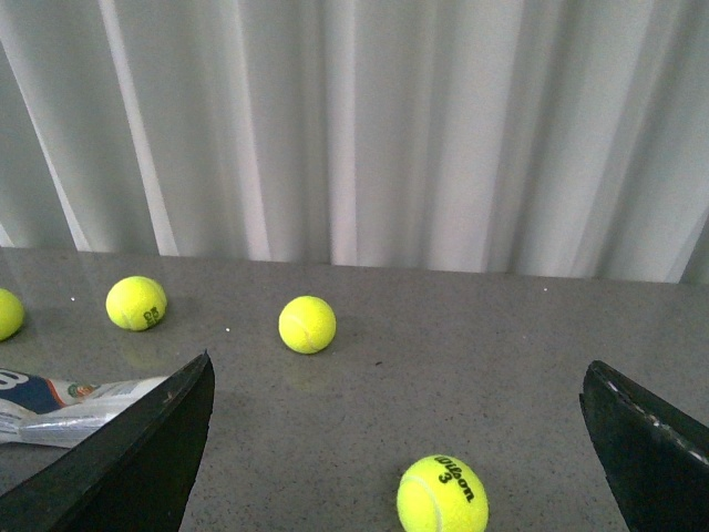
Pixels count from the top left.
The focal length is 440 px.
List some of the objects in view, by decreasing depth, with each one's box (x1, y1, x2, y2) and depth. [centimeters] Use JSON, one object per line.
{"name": "yellow tennis ball", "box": [0, 288, 24, 341], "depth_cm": 54.6}
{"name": "yellow tennis ball", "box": [105, 276, 167, 331], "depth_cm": 53.2}
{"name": "yellow tennis ball", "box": [279, 296, 336, 354], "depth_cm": 50.0}
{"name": "plastic snack bag", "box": [0, 368, 167, 448], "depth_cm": 38.7}
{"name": "yellow tennis ball", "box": [397, 456, 489, 532], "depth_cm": 30.4}

